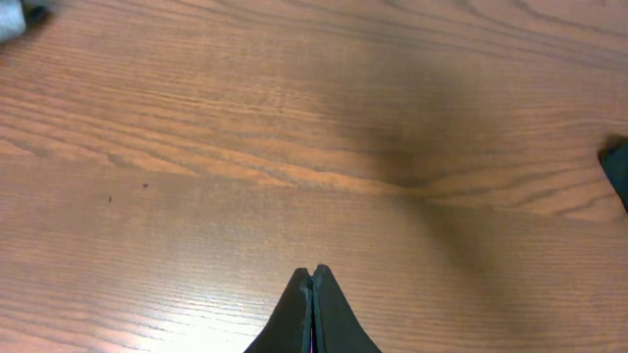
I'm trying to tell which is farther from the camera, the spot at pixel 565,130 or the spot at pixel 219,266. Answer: spot at pixel 565,130
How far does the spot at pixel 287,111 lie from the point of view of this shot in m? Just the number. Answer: 0.365
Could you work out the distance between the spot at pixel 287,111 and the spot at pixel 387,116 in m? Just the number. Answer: 0.116
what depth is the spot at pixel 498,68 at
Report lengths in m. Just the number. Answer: 0.388
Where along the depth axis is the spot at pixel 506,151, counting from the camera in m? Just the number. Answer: 0.363
